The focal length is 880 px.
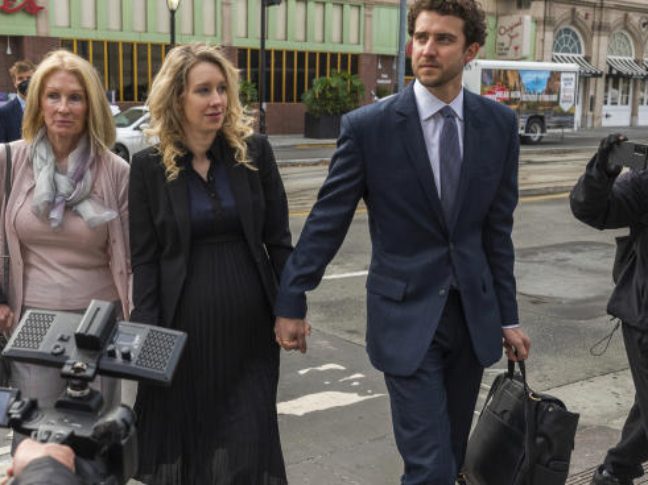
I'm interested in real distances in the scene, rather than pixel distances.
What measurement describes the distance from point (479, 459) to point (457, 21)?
62.4 inches

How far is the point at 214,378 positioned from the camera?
3129mm

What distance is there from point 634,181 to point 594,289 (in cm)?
562

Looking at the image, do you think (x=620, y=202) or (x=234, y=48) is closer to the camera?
(x=620, y=202)

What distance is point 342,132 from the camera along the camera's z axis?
3.19m

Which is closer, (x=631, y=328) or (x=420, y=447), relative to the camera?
(x=420, y=447)

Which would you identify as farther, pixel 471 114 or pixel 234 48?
pixel 234 48

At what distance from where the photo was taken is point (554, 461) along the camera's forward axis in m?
3.15

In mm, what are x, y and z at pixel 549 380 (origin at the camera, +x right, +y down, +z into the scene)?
(1548, 954, 6106)

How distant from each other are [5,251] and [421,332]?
1645 mm

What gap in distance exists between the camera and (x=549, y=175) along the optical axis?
19.4 metres

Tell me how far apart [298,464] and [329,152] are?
2098cm

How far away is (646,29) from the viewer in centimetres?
4730

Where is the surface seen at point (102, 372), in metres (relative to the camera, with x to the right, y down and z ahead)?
(-0.47, 0.27, 1.81)

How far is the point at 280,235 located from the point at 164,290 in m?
0.51

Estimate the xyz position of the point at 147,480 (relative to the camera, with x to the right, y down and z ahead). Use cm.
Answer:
(-65, 87, 314)

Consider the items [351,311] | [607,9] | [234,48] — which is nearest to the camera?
[351,311]

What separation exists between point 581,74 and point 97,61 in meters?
25.2

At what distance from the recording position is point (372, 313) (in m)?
3.21

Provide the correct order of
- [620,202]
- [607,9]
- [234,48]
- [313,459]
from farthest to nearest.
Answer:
[607,9], [234,48], [313,459], [620,202]

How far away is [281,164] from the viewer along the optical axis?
21658mm

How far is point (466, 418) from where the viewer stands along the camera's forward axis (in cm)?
326

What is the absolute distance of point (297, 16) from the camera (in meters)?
33.5
